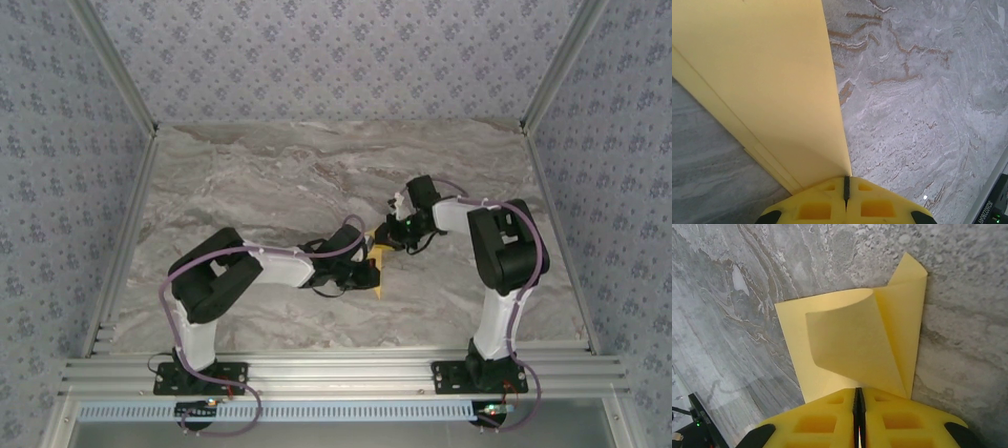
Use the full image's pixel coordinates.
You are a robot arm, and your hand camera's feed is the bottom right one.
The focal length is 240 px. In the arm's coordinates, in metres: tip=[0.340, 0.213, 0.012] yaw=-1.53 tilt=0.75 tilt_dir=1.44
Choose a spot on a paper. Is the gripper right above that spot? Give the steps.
Paper: at (845, 337)
Spot straight below the gripper: (864, 394)
Gap right in the picture ≈ -0.005 m
Gap up in the picture ≈ 0.024 m
Picture right, in the arm's axes = (cos(yaw), sin(yaw)) = (cos(-1.53), sin(-1.53)) = (0.041, -0.999)
Picture up, in the arm's axes = (-sin(yaw), cos(yaw)) = (0.999, 0.041)
Move = gap right × picture right + gap up × picture up = -0.005 × (0.041, -0.999) + 0.024 × (0.999, 0.041) = (0.024, 0.006) m
Goal = tip + move = (0.340, 0.213) + (0.024, 0.006) = (0.364, 0.219) m
Distance to move = √(0.024² + 0.006²) = 0.025 m
Lined up (within 0.02 m)? 0.025 ≥ 0.02, so no
